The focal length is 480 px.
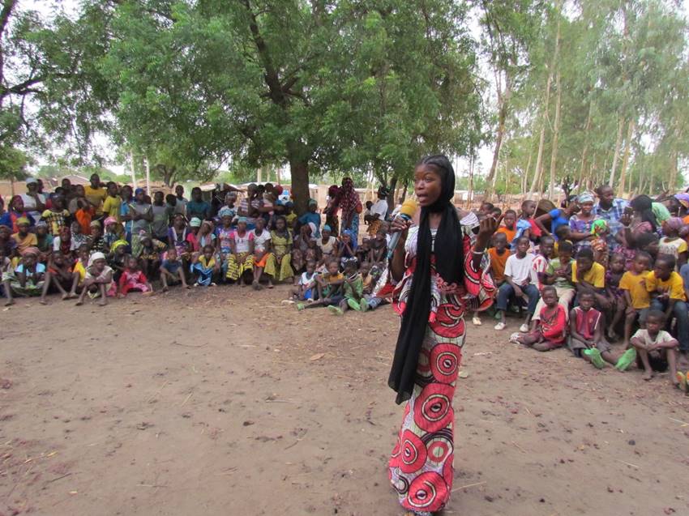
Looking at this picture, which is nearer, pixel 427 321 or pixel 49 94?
pixel 427 321

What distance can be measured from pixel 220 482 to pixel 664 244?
539 centimetres

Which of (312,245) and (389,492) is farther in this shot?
(312,245)

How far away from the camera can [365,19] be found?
23.7 feet

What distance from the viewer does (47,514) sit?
2.48m

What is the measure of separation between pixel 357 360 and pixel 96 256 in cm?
473

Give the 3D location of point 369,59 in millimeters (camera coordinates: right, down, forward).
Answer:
(365, -2936, 7168)

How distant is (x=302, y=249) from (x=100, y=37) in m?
5.09

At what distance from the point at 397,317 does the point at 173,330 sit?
286cm

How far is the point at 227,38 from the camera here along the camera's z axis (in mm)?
6352

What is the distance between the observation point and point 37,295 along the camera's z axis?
25.0ft

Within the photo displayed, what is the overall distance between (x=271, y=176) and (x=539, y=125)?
19.0 meters

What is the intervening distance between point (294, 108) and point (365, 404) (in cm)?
532

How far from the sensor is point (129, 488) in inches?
106

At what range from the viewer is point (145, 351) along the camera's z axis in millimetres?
5086

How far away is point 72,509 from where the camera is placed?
8.27 feet

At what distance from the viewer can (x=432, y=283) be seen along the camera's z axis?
2.38 meters

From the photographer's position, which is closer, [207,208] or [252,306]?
[252,306]

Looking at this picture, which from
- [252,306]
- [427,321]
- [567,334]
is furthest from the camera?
[252,306]

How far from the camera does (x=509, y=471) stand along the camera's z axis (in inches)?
115

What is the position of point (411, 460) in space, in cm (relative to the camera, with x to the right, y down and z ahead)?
(34, 103, 245)

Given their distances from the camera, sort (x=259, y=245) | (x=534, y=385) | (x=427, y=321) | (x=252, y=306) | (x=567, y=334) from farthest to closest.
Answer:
(x=259, y=245) → (x=252, y=306) → (x=567, y=334) → (x=534, y=385) → (x=427, y=321)

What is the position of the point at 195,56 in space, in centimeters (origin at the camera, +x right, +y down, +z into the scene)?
(-202, -274, 659)
